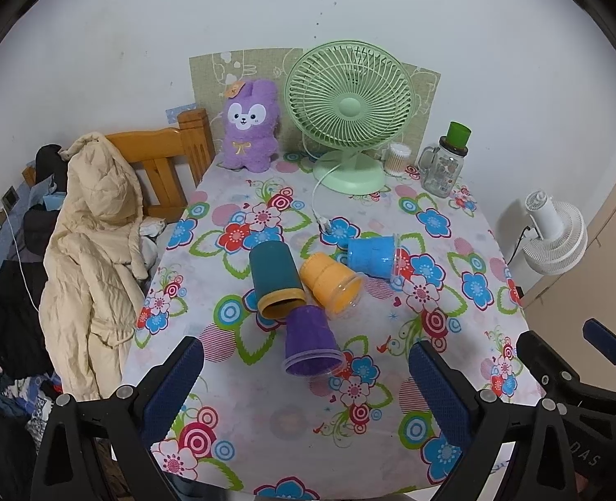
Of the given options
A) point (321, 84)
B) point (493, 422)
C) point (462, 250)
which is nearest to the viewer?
point (493, 422)

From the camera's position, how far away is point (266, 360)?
1.040 ft

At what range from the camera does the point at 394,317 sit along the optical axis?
36.4cm

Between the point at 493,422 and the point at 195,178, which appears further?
the point at 195,178

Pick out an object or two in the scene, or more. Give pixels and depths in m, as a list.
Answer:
- orange plastic cup (330, 283): 0.323 m
- flowered tablecloth (439, 268): 0.426 m
- purple plastic cup (312, 346): 0.261 m
- blue plastic cup (371, 257): 0.370 m
- green cup (458, 134): 0.444 m
- wooden chair (167, 165): 0.634 m

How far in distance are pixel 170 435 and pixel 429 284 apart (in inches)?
18.40

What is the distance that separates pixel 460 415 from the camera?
5.9 centimetres

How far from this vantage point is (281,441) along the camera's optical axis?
248mm

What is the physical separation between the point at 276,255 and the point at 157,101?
1.864ft

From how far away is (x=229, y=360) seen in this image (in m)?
0.31

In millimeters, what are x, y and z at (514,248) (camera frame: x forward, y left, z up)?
(668, -720, 22)

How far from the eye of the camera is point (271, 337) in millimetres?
339

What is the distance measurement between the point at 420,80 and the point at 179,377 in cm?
68.5

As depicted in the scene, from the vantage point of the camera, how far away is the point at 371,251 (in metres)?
0.37

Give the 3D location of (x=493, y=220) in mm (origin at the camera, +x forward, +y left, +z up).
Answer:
(778, -707, 125)

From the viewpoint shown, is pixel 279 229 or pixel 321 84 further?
pixel 279 229

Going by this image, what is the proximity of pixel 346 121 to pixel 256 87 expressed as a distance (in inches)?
10.37

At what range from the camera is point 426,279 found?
0.41 m
